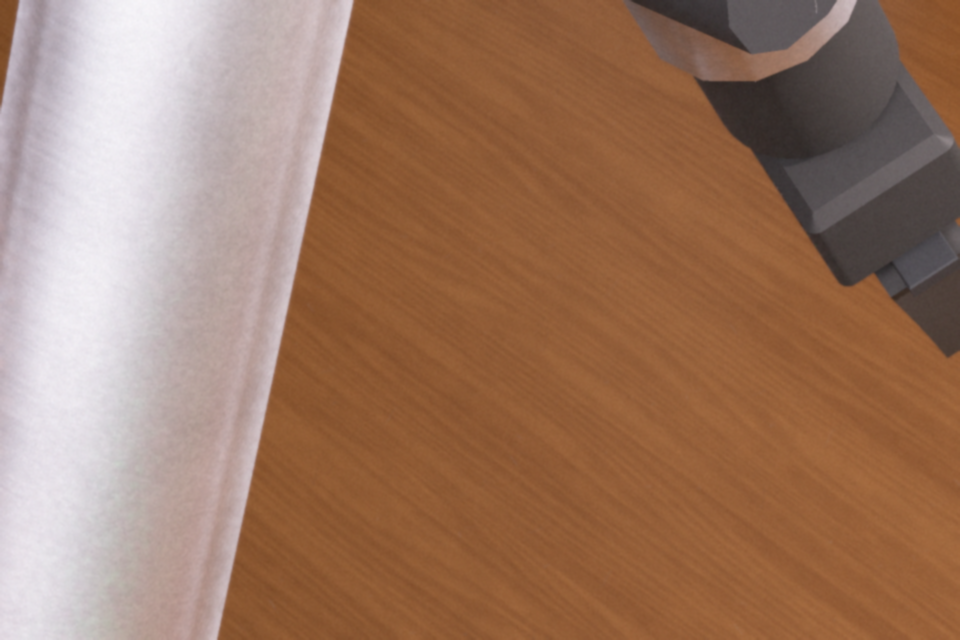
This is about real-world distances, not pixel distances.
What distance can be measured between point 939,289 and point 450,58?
70.07 inches

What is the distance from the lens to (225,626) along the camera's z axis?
2.26 meters

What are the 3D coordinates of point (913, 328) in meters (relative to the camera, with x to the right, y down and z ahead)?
(0.305, 0.006, 2.505)

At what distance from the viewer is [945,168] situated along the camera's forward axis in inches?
36.47

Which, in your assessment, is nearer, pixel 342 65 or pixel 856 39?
pixel 856 39

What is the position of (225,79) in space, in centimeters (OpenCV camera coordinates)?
(-4.6, -4.3, 64.1)

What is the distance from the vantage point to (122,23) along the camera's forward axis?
637 millimetres

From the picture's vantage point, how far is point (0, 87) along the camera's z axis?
2691 mm

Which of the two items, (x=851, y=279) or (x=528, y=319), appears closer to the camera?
(x=851, y=279)

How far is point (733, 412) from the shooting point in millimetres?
2431

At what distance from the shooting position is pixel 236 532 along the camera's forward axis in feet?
2.31

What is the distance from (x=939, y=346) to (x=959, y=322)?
0.02 metres

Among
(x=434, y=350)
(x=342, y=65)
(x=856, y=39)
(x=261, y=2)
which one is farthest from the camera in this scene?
(x=342, y=65)

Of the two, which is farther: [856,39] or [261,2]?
[856,39]

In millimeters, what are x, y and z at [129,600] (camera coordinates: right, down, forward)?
(-68, 54, 688)

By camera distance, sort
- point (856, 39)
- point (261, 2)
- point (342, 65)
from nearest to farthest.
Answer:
1. point (261, 2)
2. point (856, 39)
3. point (342, 65)

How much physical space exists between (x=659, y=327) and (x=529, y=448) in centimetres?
15.9

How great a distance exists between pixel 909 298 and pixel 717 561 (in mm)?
1361

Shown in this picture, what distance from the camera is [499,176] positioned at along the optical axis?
262.5cm

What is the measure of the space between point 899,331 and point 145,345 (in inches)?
73.78

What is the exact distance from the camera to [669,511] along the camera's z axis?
7.720 feet

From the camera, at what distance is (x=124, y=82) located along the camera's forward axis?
0.64 meters

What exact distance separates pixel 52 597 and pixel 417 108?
2.01 metres
